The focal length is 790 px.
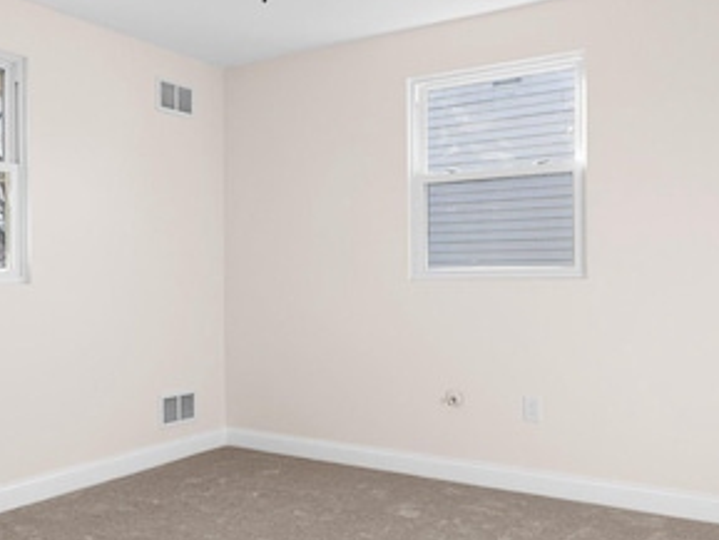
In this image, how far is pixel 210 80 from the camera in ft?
17.2

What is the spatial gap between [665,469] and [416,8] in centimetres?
262

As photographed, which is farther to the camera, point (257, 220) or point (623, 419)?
point (257, 220)

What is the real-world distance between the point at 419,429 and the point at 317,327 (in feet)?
2.92

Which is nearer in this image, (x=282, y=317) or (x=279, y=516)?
(x=279, y=516)

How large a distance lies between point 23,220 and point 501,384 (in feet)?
8.90

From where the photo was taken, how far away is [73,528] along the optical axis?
134 inches

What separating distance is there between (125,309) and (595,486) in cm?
270

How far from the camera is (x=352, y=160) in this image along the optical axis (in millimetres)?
4904

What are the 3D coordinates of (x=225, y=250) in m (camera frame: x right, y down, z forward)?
(-0.94, -0.14, 5.35)

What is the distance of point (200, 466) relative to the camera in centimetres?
468

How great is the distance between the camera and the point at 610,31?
13.9 feet

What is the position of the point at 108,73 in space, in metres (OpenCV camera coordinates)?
(-1.46, -1.14, 4.39)

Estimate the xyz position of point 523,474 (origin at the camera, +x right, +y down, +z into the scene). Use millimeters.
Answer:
(843, 1095, 4408)

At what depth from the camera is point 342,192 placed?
494 cm

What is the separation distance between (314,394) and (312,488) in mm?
846

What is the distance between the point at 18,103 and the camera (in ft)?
12.6

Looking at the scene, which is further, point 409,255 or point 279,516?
point 409,255

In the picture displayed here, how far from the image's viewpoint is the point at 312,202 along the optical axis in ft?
16.5

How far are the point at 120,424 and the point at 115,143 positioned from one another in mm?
1655

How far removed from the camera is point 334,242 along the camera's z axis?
4963 mm
